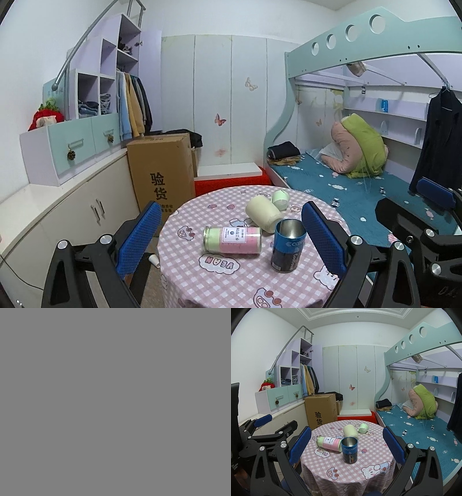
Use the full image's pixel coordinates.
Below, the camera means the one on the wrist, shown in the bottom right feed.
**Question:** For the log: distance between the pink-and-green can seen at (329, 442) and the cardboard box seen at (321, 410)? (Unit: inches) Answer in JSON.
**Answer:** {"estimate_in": 37.7}

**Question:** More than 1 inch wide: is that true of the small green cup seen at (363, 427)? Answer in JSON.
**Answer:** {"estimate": true}

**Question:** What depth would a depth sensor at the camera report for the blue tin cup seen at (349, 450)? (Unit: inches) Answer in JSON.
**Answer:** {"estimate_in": 11.9}

